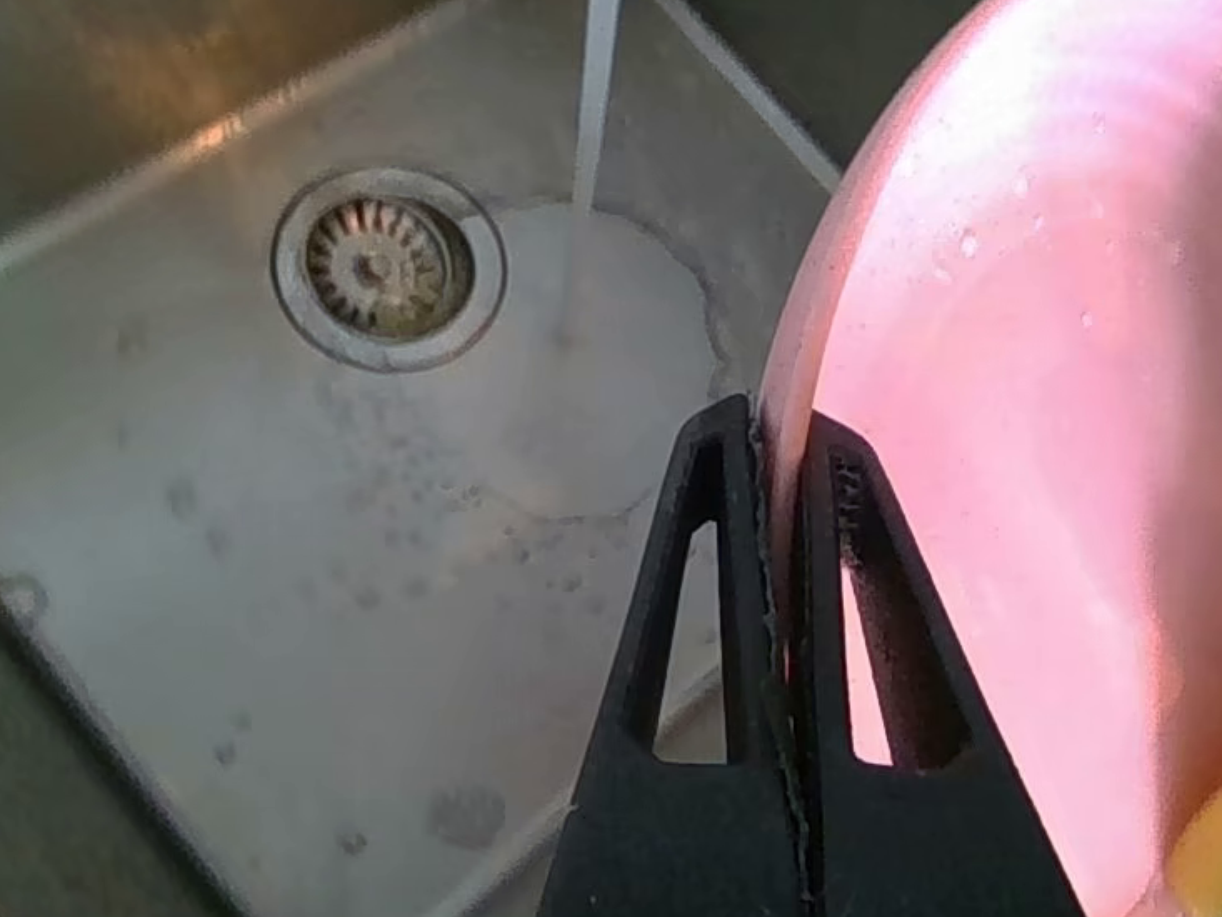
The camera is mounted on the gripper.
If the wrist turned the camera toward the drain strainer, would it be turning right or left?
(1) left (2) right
1
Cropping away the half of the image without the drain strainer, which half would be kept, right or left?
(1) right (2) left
2
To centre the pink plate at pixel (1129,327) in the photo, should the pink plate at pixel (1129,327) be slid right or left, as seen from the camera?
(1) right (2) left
2
